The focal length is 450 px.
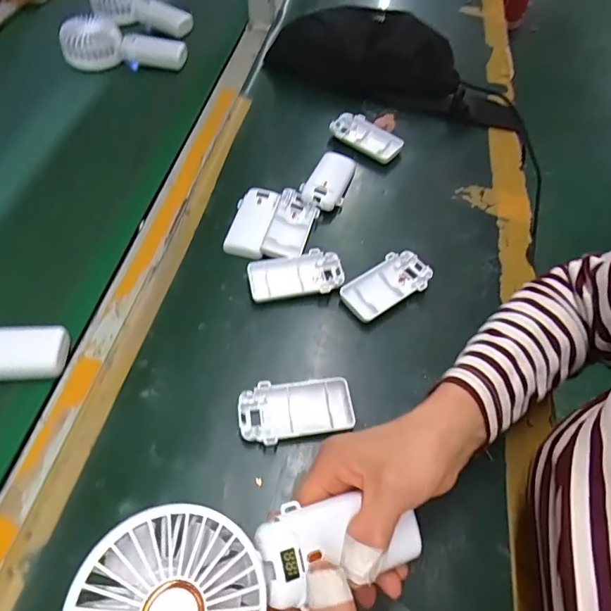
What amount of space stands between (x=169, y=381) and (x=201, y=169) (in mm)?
277

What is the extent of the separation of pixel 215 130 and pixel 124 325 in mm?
300

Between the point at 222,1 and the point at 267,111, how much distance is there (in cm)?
22.1

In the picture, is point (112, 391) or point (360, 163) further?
point (360, 163)

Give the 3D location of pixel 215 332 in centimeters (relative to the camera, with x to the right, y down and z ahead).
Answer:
(-8.6, 2.6, 43.4)

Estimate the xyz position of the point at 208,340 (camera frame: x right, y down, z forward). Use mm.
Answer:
(-92, 33, 429)

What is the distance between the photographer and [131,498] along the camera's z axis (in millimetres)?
344

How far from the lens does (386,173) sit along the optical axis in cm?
59.1

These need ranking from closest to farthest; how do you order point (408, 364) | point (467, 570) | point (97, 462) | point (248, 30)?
point (467, 570) → point (97, 462) → point (408, 364) → point (248, 30)

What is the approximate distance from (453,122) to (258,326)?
446mm

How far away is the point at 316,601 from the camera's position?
21.7 centimetres

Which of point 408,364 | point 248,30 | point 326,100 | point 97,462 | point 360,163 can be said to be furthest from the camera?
point 248,30

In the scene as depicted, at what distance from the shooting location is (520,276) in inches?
19.69

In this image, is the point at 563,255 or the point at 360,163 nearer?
the point at 360,163

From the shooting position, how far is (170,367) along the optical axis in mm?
410

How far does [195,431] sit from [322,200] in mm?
287

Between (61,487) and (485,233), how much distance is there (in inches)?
19.23

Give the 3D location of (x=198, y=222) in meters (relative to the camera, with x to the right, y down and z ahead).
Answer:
(-0.122, -0.095, 0.518)

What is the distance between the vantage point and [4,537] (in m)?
0.328

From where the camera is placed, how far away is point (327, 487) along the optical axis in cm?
26.2

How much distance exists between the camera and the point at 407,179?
58.4 cm

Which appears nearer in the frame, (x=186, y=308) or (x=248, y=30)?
(x=186, y=308)

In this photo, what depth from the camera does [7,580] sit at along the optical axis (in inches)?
12.37
